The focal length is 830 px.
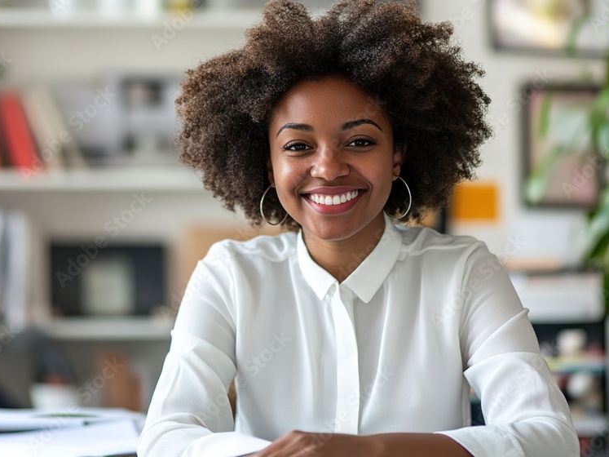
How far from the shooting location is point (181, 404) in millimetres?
1116

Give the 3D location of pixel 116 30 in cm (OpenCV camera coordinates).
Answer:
(-65, -68, 284)

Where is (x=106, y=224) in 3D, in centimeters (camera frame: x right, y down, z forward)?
(-69, -1, 286)

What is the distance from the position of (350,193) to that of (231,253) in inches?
9.1

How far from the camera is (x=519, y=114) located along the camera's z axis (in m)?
2.85

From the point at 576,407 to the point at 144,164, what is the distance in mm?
1658

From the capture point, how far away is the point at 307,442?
95 centimetres

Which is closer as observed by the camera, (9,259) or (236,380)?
(236,380)

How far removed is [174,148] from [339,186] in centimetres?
37

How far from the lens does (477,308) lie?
3.91ft

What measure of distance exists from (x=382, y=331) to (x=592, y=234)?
1.30 m

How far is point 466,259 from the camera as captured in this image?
1238 mm

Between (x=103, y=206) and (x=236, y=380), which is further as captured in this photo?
(x=103, y=206)

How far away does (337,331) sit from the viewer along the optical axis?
1.22 meters

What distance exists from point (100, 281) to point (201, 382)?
5.64 ft

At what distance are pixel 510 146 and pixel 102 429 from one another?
1.97 m

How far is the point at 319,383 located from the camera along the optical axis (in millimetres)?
1196

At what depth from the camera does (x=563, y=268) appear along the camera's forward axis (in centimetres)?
288

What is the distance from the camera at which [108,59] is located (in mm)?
2848

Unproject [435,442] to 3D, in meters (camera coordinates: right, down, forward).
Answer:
(0.15, 0.25, 0.98)

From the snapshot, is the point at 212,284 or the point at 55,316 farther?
the point at 55,316
